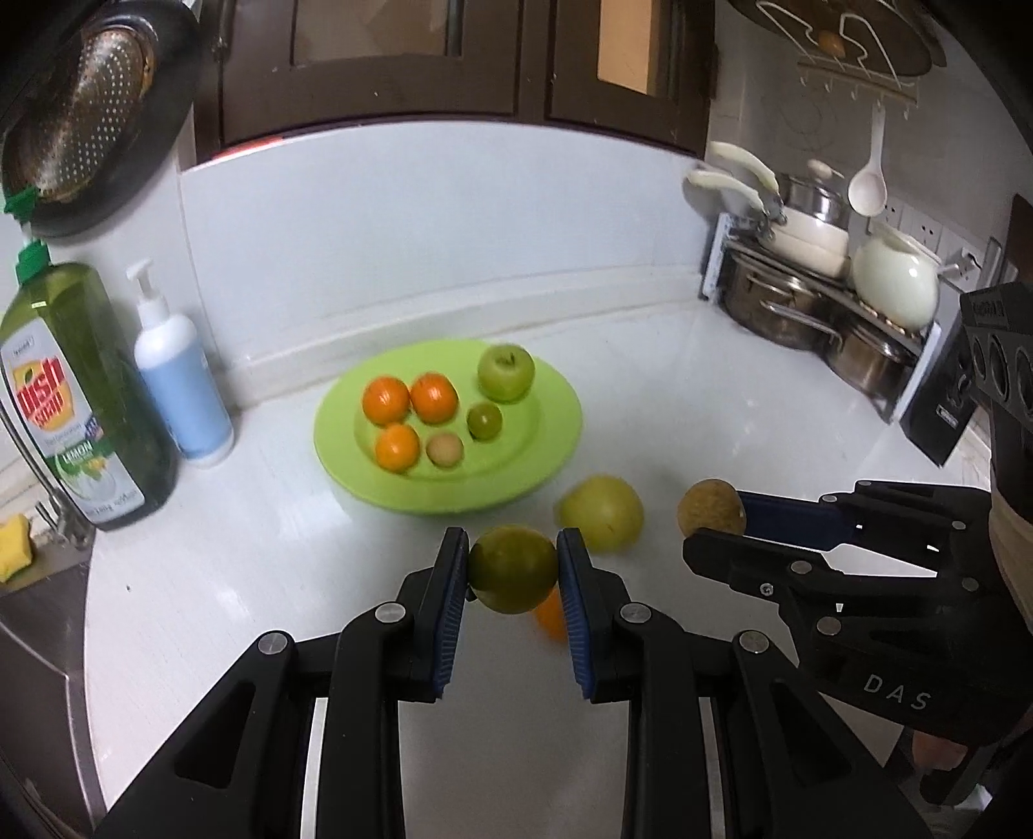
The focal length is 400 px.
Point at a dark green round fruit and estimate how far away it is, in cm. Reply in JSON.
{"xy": [514, 568], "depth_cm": 10.6}
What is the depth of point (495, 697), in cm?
17.4
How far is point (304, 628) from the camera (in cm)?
19.1
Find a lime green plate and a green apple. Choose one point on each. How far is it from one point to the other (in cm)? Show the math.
Lime green plate: at (549, 445), depth: about 29.9 cm
Green apple: at (505, 373), depth: about 32.3 cm
Difference across the image: about 6.8 cm
Depth difference = 32.3 - 29.9 = 2.4 cm
Distance = sqrt(difference across the image^2 + depth difference^2) = sqrt(6.8^2 + 2.4^2) = 7.2 cm
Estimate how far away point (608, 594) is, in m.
0.089
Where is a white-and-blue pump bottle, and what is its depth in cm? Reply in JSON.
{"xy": [181, 381], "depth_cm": 22.4}
